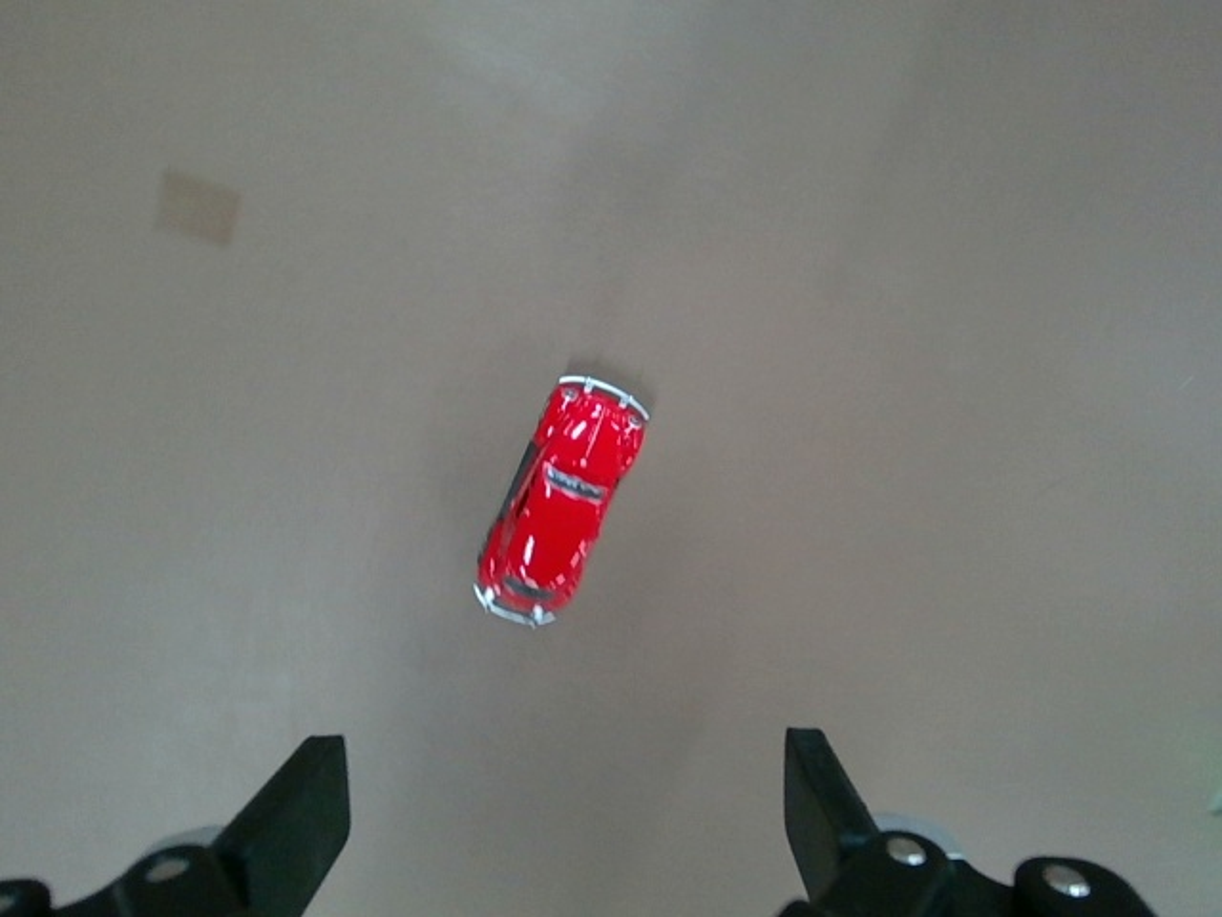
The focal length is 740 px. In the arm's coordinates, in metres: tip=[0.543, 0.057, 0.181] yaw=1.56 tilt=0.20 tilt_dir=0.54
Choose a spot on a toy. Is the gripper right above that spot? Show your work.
Toy: pixel (562, 501)
Going straight down, the gripper lands at: (551, 515)
Gap right in the image ~ 0.005 m
Gap up in the image ~ 0.006 m
Image right, in the arm's axes = (cos(yaw), sin(yaw)) = (cos(1.56), sin(1.56)) = (0.011, 1.000)
Image up, in the arm's axes = (-sin(yaw), cos(yaw)) = (-1.000, 0.011)
Move = gap right * image right + gap up * image up = 0.005 * (0.011, 1.000) + 0.006 * (-1.000, 0.011) = (-0.006, 0.005) m
Target = tip + move = (0.543, 0.057) + (-0.006, 0.005) = (0.537, 0.062) m
Distance to move = sqrt((-0.006)**2 + 0.005**2) = 0.008 m
Lined up (within 0.02 m)? 0.008 < 0.02, so yes
